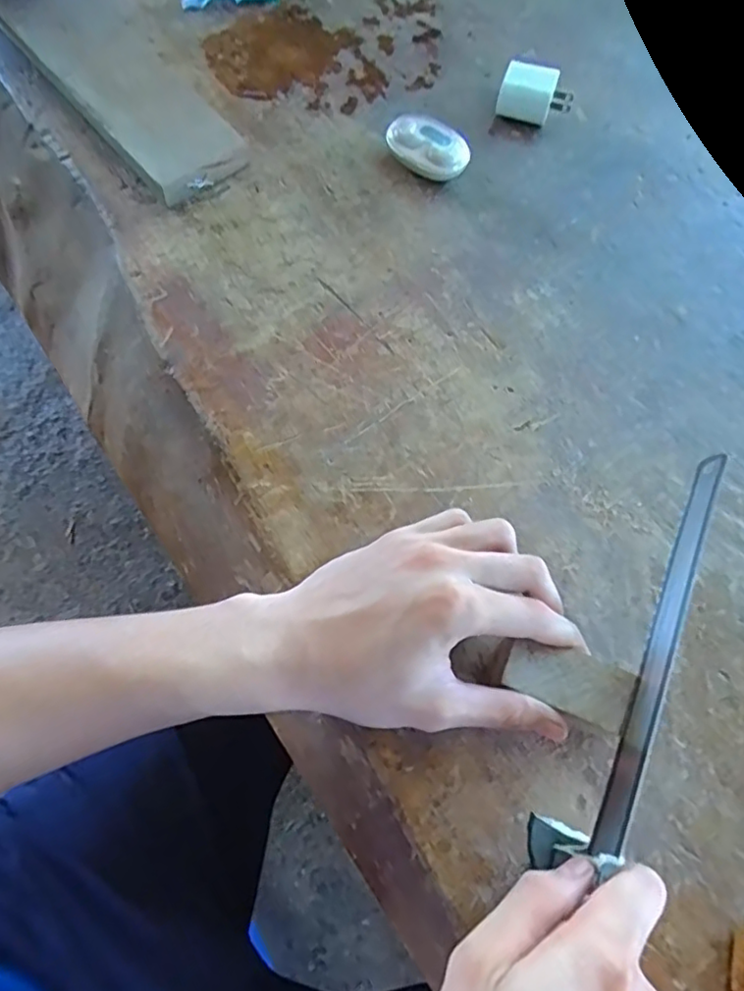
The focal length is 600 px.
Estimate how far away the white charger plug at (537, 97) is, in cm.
45.4
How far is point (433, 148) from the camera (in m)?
0.425
